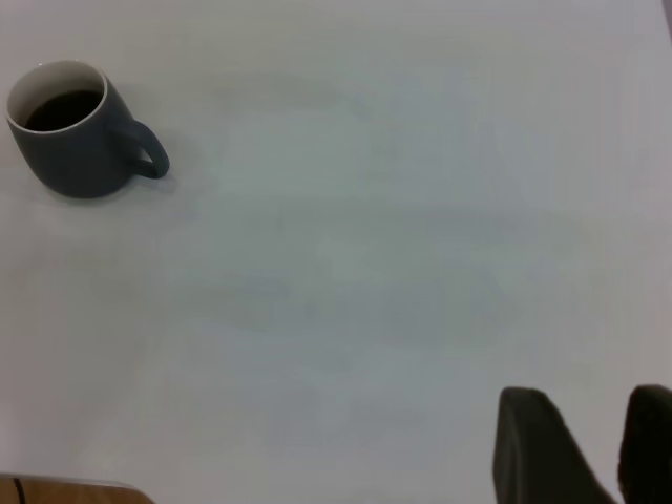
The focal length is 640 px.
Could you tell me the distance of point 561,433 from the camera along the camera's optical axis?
101 mm

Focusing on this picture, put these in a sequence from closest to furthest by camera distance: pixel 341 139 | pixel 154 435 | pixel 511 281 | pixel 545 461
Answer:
pixel 545 461
pixel 154 435
pixel 511 281
pixel 341 139

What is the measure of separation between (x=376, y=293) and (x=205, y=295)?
0.142 m

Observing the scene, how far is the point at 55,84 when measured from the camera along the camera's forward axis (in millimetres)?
549

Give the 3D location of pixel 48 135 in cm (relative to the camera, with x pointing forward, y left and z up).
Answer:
(50.0, 21.8, 9.4)

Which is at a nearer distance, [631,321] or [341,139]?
[631,321]

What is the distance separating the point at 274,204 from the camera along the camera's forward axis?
57.4 cm

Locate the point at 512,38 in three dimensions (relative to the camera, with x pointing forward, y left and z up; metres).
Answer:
(0.679, -0.192, 0.231)

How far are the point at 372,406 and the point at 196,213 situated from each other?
231 mm

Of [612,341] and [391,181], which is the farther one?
[391,181]

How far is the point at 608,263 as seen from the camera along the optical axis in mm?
543

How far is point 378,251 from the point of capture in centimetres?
54.9

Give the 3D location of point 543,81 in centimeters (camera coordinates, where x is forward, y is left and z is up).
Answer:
(64.7, -21.4, 17.7)

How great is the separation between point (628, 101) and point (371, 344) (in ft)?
1.202

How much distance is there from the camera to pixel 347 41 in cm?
67.8

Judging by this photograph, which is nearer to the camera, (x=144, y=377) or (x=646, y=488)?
(x=646, y=488)

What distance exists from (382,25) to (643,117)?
27.9cm

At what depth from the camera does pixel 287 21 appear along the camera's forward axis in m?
0.693

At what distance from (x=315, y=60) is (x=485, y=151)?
0.201m

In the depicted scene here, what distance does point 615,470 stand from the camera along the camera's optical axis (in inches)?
18.01

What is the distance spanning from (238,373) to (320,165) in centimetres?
21.2

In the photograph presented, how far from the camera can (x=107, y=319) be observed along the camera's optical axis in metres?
0.518

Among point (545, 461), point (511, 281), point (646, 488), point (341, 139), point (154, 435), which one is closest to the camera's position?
point (545, 461)
